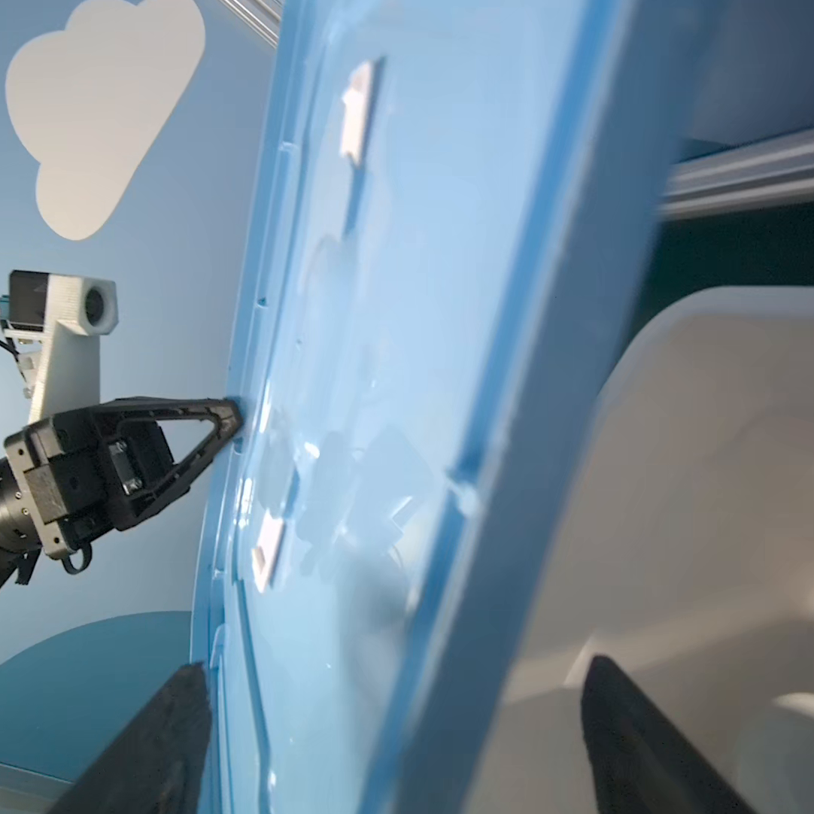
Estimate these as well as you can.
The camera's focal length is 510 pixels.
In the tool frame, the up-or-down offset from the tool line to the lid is 9 centimeters up.
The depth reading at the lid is 6 centimeters.
